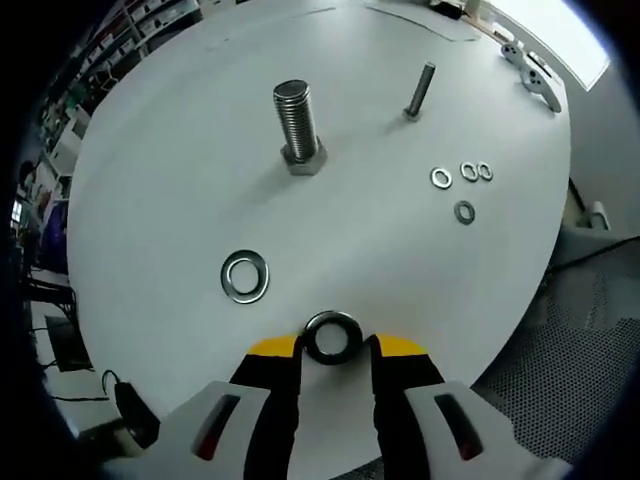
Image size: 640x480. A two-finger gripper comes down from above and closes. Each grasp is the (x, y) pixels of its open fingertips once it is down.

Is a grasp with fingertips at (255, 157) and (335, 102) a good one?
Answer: Yes

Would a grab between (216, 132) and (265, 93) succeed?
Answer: No

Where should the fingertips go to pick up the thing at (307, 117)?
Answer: [[270, 150], [322, 106]]

